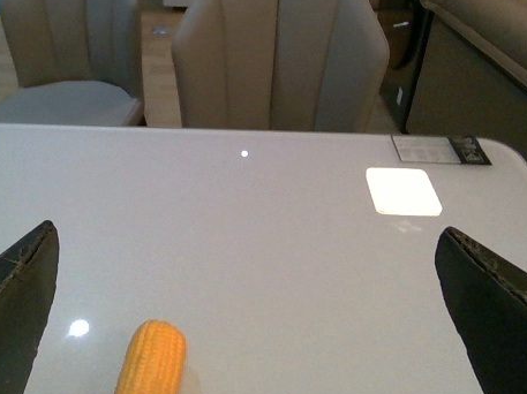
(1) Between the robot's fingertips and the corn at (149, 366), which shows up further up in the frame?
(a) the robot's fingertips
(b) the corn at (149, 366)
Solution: a
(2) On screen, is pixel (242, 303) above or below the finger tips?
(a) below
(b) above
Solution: a
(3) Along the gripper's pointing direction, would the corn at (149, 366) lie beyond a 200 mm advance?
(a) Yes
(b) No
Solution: b
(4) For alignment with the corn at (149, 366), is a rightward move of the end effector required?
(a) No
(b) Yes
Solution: a
